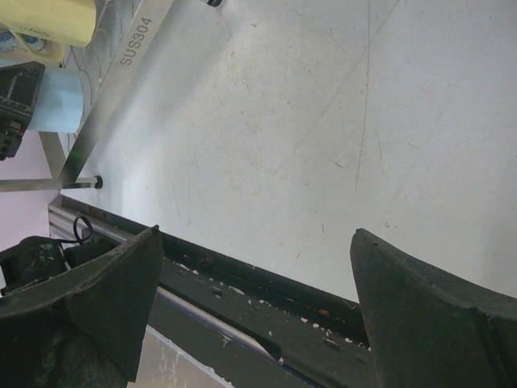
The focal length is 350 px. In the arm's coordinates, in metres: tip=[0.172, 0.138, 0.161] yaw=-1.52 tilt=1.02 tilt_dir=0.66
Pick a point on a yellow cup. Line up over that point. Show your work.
Yellow cup: at (58, 20)
Going straight down, the gripper lands at: (396, 198)
Error right in the picture: about -0.392 m
Error up in the picture: about 0.198 m
Picture right, in the arm's axes = (cos(yaw), sin(yaw)) = (cos(-1.52), sin(-1.52)) = (0.051, -0.999)
Picture up, in the arm's axes = (-sin(yaw), cos(yaw)) = (0.999, 0.051)
Move = error right * picture right + error up * picture up = -0.392 * (0.051, -0.999) + 0.198 * (0.999, 0.051) = (0.178, 0.402) m
Target = tip + move = (0.172, 0.138) + (0.178, 0.402) = (0.350, 0.540) m
Distance to move = sqrt(0.178^2 + 0.402^2) = 0.440 m
Lined up to begin with (within 0.02 m)? 0.440 >= 0.02, so no
